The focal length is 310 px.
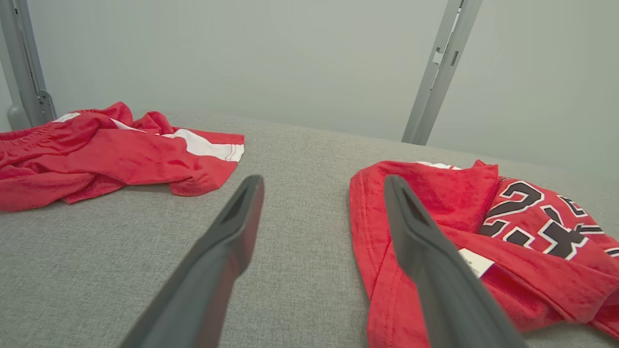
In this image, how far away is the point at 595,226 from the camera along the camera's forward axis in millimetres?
274

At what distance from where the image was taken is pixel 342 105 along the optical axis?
78.9 cm

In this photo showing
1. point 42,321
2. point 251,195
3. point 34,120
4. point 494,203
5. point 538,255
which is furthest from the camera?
point 34,120

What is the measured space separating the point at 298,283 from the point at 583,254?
0.222 metres

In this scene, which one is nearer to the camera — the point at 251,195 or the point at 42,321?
the point at 251,195

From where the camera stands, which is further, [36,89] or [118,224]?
[36,89]

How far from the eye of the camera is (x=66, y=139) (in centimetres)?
31.1

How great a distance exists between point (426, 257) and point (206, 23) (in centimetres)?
76.1

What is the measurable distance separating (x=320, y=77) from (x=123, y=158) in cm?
55.0

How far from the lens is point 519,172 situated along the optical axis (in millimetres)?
492

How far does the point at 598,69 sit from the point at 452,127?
0.376m

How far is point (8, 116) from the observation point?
640 mm

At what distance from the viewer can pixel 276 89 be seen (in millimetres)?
767

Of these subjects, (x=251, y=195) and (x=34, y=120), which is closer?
(x=251, y=195)

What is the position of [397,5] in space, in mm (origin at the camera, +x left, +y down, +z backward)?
(-199, -380, -669)

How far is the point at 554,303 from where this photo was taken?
0.210 metres

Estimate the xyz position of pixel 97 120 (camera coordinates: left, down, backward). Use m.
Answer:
(0.223, -0.057, -0.314)

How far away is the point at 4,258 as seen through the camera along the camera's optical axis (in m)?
0.221

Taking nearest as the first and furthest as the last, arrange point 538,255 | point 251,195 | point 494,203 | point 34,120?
1. point 251,195
2. point 538,255
3. point 494,203
4. point 34,120

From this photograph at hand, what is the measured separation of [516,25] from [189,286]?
2.904ft

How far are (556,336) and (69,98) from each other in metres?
1.044

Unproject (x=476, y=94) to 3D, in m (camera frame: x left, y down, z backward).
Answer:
(-0.431, -0.206, -0.772)

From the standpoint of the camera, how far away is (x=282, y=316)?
21.8cm
